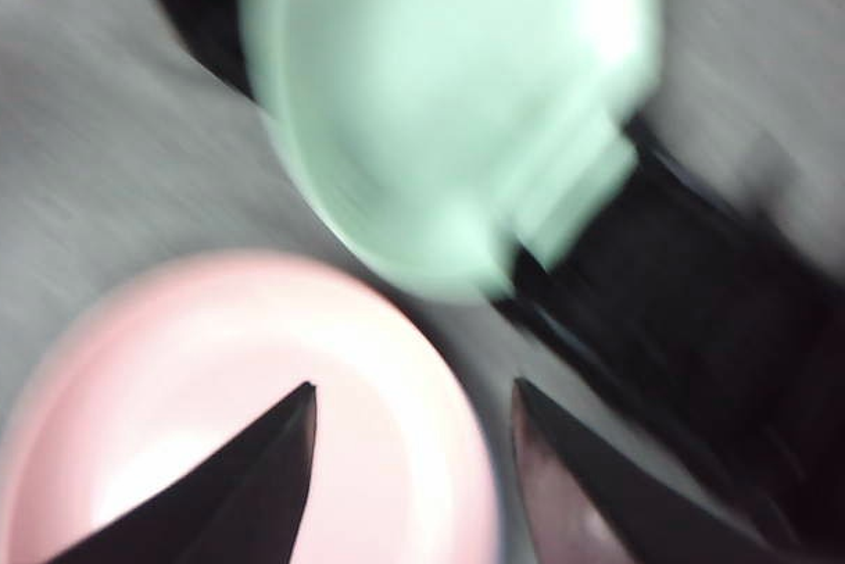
<question>How far should the end effector advance along its axis to be level with the pink plate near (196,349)?
1: 14.6 in 2: 6.7 in</question>
<answer>2</answer>
<question>What is the lateral distance, with direction, from the gripper tips to the pink plate?
1: 4.3 in left 2: 4.3 in right</question>
<answer>1</answer>
